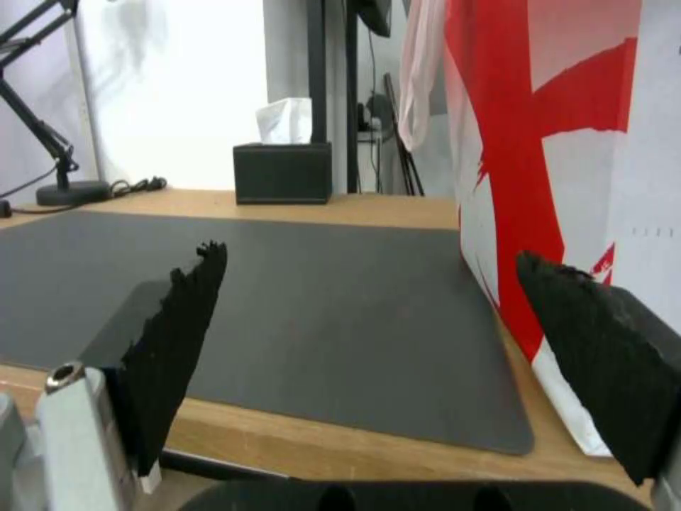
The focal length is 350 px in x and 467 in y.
Out of point x=160, y=314 and point x=273, y=366, the one further from the camera is point x=273, y=366.
The 3D distance between point x=160, y=314 and point x=63, y=411 comes to 2.7 cm.
The range offset of point x=18, y=103 beyond point x=63, y=411 is 72.2 cm.
The camera is separated from point x=577, y=174 by 17.0 cm.
Relative to the camera, point x=278, y=228 sits at a depth of 59.7 cm.
Point x=301, y=63 lies at roughly 104.2 cm from the camera.
